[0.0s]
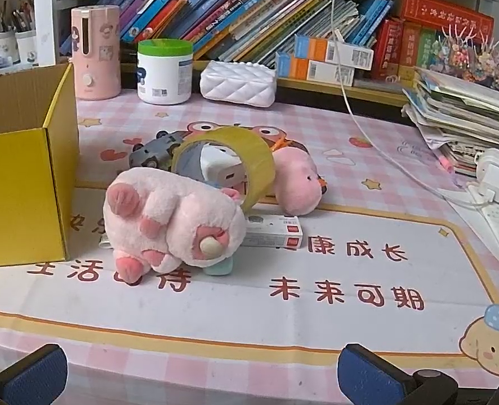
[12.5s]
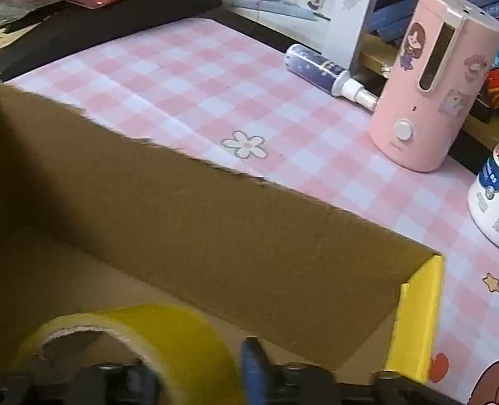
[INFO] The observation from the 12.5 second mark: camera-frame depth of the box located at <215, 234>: 19.2 cm.
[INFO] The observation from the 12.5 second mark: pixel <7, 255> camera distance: 24.4 cm.
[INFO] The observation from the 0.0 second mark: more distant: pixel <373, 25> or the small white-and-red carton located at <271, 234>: Pixel <373, 25>.
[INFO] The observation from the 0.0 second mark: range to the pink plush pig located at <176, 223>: 29.2 cm.
